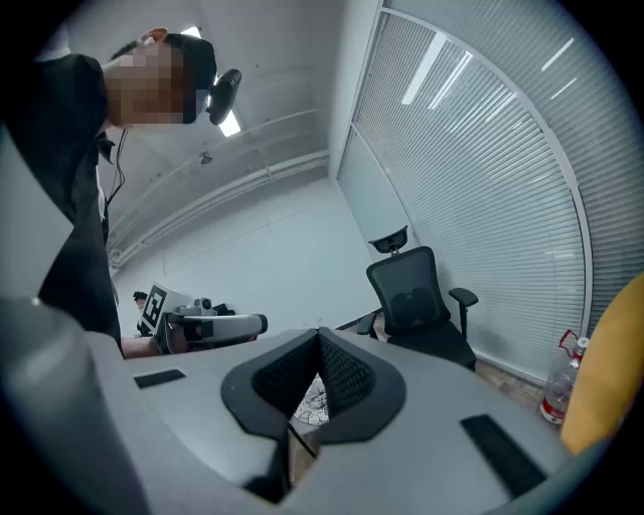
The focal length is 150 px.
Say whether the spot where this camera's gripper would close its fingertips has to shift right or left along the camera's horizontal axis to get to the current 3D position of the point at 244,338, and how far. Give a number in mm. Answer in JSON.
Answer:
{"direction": "left", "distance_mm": 95}

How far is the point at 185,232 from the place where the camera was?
8.082ft

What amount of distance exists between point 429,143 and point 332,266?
2060mm

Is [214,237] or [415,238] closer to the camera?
[415,238]

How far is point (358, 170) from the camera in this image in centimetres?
170.4

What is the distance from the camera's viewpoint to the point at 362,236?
2.54m

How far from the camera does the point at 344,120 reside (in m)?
1.37

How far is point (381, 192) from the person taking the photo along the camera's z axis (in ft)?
4.74

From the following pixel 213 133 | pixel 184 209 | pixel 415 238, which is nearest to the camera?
pixel 415 238

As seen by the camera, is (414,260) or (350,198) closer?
(414,260)

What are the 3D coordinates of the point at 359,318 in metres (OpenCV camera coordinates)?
(0.621, 1.059, 2.430)

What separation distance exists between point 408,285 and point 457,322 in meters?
0.61

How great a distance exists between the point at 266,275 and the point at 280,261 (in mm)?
338

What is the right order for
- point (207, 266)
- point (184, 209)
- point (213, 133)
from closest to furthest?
point (213, 133) → point (184, 209) → point (207, 266)

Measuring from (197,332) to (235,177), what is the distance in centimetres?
297.1

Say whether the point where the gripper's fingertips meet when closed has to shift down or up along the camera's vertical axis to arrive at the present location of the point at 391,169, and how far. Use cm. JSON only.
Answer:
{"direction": "up", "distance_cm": 80.2}

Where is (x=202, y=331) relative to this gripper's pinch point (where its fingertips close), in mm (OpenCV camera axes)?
(-141, 40, 41)

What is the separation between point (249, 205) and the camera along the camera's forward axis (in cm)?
258.9

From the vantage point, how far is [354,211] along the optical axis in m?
2.38

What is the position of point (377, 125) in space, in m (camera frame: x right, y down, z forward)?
(0.469, -1.117, 1.026)

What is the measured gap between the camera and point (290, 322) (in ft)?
7.84

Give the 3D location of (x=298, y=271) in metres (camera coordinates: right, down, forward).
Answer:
(-0.405, 0.254, 2.484)

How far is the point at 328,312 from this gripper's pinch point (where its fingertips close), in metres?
2.49

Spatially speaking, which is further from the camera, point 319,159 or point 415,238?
point 319,159

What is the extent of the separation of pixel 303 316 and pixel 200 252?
225.4 centimetres

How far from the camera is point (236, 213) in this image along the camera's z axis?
8.402ft

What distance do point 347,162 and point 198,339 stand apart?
226.8 centimetres
